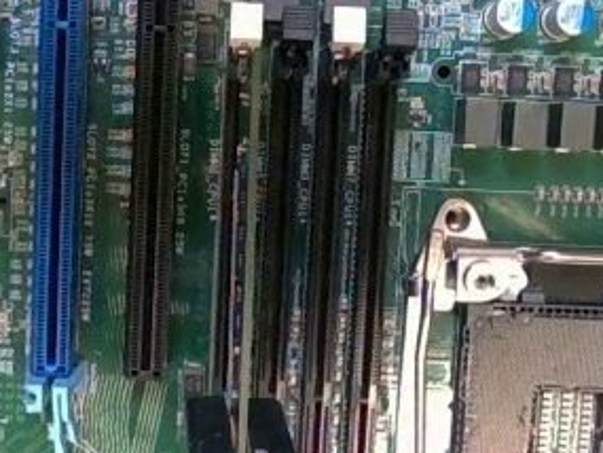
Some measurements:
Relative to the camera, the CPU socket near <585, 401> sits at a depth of 20.0 cm.
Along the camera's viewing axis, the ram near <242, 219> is 18.4 cm out.
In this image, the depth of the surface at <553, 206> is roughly 19.5 cm.
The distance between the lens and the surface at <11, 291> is 18.2 cm.
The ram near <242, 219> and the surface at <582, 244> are 7.6 cm apart.
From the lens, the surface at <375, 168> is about 18.5 cm away.
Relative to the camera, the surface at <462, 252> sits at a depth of 19.0 cm.
